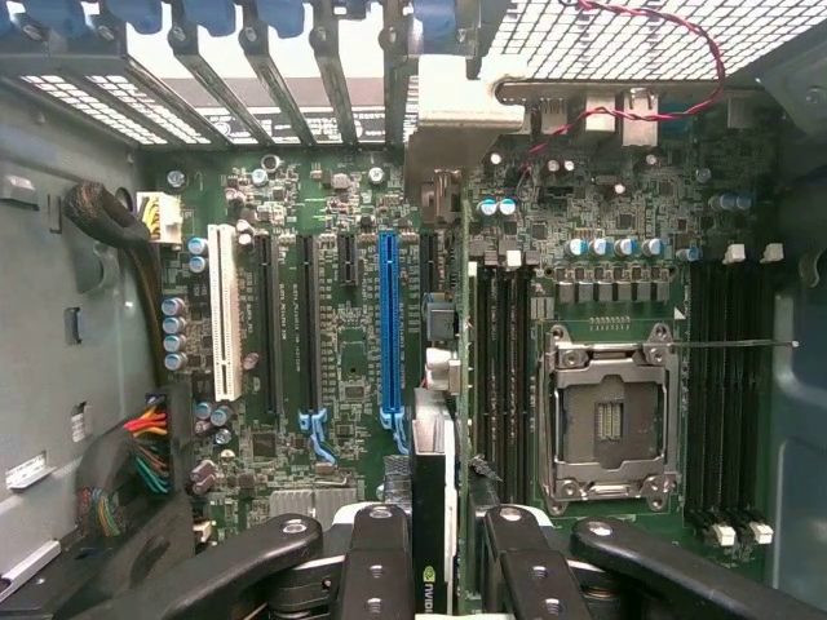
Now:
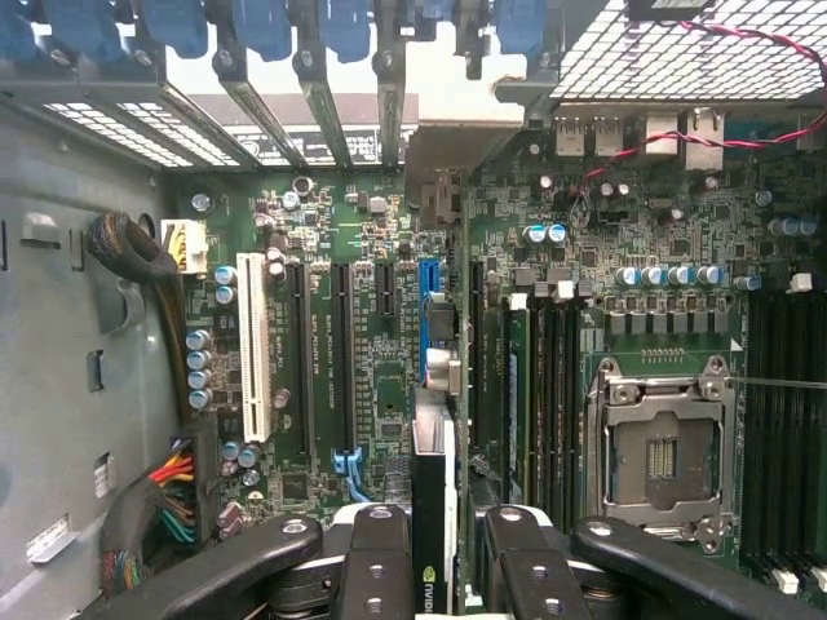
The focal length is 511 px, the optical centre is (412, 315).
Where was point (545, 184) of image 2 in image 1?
[496, 161]
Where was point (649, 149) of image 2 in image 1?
[588, 126]
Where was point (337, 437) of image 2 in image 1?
[303, 398]
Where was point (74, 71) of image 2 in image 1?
[45, 45]
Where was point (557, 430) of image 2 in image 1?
[510, 393]
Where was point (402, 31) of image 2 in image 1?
[335, 10]
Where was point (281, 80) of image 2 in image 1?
[230, 55]
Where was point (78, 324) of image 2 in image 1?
[56, 281]
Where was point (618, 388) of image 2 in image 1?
[567, 352]
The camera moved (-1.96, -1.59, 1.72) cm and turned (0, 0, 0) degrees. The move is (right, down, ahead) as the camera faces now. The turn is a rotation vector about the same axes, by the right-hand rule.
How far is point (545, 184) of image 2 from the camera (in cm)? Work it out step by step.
Same point in image 1: (496, 161)
Lens distortion: small
Without the rotation = (496, 161) rotated by (0, 0, 0) degrees = (496, 161)
Parallax in x = 496 - 545 = -49 px
Pixels from centre = 496 - 412 = 84 px
Depth = (focal length · move right - pixels from centre · move ahead) / parallax = (511 · (-1.96) - 84 · 1.72) / (-49) = (-1001.56 - 144.48) / (-49) = -1146.04 / (-49) = 23.4 cm
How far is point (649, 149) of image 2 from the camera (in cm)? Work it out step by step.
Same point in image 1: (588, 126)
Lens distortion: small
Without the rotation = (588, 126) rotated by (0, 0, 0) degrees = (588, 126)
Parallax in x = 588 - 649 = -61 px
Pixels from centre = 588 - 412 = 176 px
Depth = (focal length · move right - pixels from centre · move ahead) / parallax = (511 · (-1.96) - 176 · 1.72) / (-61) = (-1001.56 - 302.72) / (-61) = -1304.28 / (-61) = 21.4 cm
